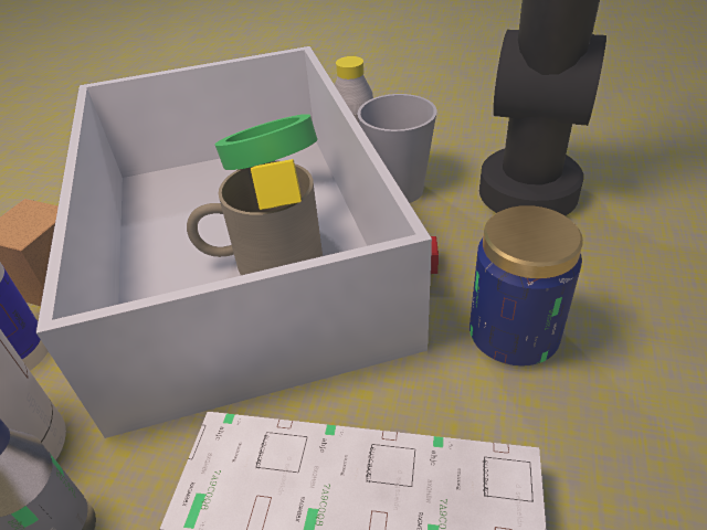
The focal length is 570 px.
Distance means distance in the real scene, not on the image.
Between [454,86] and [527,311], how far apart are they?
1.706ft

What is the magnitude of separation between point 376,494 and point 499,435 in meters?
0.110

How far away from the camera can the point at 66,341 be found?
36.4cm

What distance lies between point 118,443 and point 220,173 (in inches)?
14.23

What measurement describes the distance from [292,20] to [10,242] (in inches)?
30.15

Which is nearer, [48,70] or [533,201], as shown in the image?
[533,201]

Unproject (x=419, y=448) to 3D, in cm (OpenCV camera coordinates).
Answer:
(4.3, 12.1, 37.7)

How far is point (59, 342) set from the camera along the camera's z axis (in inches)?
14.27

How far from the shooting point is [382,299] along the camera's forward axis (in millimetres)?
421

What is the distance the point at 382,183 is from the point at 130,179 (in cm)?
38.2

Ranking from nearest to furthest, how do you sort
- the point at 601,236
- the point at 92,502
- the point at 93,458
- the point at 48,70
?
the point at 92,502
the point at 93,458
the point at 601,236
the point at 48,70

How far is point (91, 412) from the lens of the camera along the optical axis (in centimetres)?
41.0

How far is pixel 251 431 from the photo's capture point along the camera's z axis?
0.395 metres

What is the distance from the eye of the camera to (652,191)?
2.032ft

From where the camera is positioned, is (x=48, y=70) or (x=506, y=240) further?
(x=48, y=70)

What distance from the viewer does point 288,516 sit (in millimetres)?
349

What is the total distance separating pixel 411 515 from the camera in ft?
1.132

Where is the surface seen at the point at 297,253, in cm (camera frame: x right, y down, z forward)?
(-5.1, -1.1, 52.0)

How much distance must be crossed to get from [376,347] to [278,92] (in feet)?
1.232

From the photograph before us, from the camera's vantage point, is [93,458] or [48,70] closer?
[93,458]

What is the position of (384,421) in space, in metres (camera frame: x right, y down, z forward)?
(0.024, 0.117, 0.428)

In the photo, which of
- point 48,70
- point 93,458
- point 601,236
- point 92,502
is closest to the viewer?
point 92,502

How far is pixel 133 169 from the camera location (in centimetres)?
69.9
